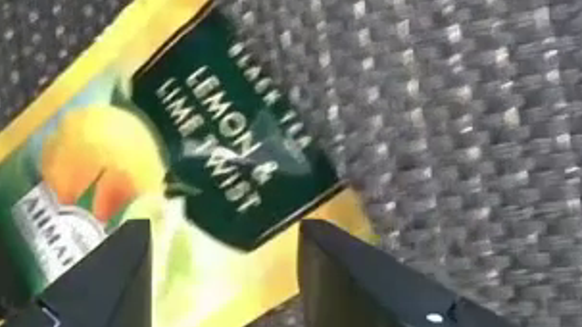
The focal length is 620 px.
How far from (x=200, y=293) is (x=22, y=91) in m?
0.06

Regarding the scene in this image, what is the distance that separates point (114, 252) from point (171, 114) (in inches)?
1.83

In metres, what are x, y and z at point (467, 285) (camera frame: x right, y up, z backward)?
(0.029, -0.021, -0.115)

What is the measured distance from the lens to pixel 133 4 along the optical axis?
0.426 ft

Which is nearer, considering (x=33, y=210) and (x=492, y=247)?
(x=492, y=247)

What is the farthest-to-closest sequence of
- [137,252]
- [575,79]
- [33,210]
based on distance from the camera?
[33,210] > [575,79] > [137,252]

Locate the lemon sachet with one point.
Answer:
(143, 208)

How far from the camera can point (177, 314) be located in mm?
126

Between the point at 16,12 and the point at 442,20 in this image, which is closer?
the point at 442,20

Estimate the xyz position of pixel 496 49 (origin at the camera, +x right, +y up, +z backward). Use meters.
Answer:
(0.034, 0.019, -0.113)

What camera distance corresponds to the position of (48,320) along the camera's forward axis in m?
0.07

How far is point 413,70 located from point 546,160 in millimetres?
26

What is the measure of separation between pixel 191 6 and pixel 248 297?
5.9cm

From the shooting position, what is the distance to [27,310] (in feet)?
0.22

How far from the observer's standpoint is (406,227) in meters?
0.12

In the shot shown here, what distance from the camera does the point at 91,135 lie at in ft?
0.43

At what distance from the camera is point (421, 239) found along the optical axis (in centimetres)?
11.7

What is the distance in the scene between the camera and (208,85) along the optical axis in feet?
0.41
